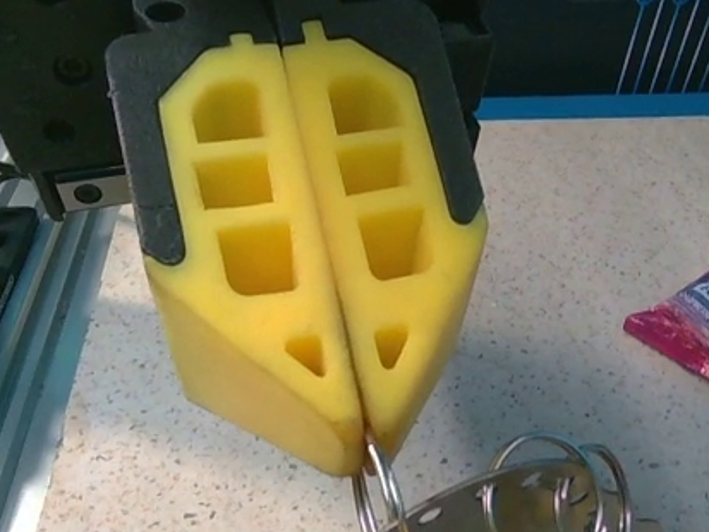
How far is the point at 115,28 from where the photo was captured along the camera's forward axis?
11.7 cm

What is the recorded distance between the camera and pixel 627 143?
0.61 m

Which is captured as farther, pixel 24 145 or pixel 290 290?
pixel 24 145

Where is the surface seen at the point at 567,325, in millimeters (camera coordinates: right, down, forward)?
(131, 37, 411)

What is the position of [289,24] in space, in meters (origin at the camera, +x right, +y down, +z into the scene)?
(-0.010, -0.037, 0.108)

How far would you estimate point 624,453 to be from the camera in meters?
0.33

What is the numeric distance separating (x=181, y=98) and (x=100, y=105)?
0.117 ft

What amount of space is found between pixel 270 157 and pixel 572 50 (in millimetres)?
669

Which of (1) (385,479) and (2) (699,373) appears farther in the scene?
(2) (699,373)

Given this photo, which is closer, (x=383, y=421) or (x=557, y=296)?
(x=383, y=421)

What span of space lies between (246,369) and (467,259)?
3.5cm

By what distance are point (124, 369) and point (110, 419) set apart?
0.04 meters

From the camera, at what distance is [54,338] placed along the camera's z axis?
39.3 centimetres

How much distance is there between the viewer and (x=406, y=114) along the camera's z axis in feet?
0.34

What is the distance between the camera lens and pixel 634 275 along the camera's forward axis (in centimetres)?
45.5

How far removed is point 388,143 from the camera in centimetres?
10.2

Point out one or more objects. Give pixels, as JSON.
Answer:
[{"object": "pinched ring", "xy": [383, 517]}]

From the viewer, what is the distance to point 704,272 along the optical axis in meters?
0.46
